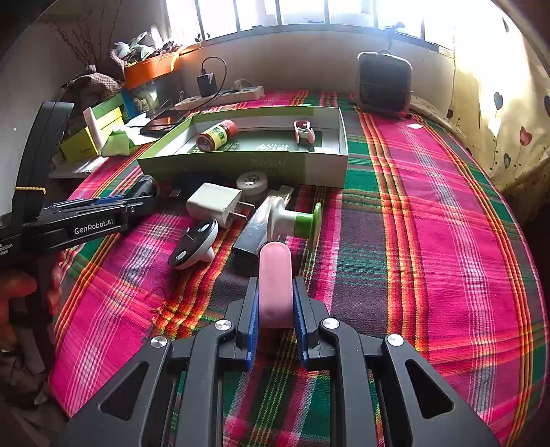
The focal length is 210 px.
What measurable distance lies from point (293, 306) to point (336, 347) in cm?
3.9

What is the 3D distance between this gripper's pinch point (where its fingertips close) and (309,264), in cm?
2.8

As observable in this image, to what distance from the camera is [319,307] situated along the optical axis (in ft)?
0.292

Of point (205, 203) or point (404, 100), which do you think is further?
point (404, 100)

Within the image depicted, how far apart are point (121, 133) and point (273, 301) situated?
42.0 cm

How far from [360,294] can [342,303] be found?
0.043 feet

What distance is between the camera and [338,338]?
0.223 ft

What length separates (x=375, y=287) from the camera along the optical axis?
12.1cm

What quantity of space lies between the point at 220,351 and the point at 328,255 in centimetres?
9.9

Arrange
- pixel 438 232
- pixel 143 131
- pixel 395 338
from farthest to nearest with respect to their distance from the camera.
pixel 143 131 > pixel 438 232 > pixel 395 338

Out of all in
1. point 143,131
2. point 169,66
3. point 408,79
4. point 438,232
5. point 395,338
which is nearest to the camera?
point 395,338

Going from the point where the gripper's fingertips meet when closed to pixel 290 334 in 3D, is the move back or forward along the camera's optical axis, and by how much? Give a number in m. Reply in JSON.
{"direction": "back", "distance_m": 0.020}

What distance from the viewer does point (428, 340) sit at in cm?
9.0

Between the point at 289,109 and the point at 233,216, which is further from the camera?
the point at 289,109

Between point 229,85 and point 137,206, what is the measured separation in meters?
0.619

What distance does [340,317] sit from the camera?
0.112 m

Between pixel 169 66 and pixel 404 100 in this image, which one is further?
pixel 169 66

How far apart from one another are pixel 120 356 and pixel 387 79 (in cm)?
52.4

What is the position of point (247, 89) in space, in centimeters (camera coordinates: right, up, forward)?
(-6.6, 35.7, 44.7)

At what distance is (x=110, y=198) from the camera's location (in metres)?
0.175

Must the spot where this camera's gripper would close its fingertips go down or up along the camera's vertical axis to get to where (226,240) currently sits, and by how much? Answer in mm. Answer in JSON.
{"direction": "up", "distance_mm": 29}

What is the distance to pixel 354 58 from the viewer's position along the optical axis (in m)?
0.408

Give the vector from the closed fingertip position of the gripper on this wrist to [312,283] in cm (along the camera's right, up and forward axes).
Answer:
(2.4, 0.3, 0.1)

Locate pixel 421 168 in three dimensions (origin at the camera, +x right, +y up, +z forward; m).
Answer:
(0.182, 0.076, 0.206)

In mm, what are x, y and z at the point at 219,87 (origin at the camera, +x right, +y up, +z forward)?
(-184, 490, 588)

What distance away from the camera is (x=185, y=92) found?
0.631m

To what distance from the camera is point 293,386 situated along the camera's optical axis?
89 millimetres
